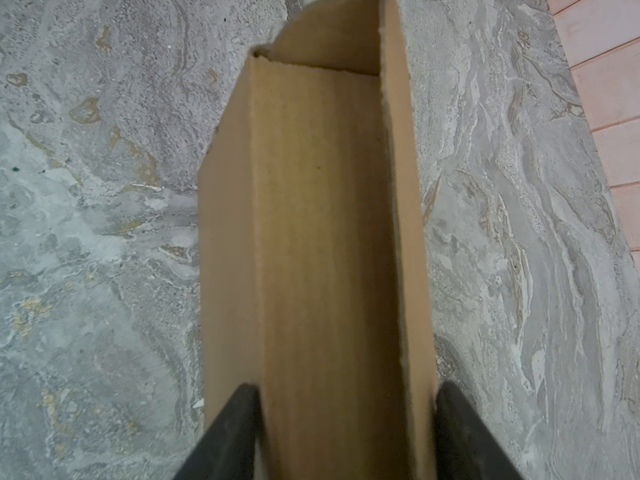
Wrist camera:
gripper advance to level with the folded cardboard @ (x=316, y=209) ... 0.028 meters
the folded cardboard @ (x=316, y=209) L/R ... left
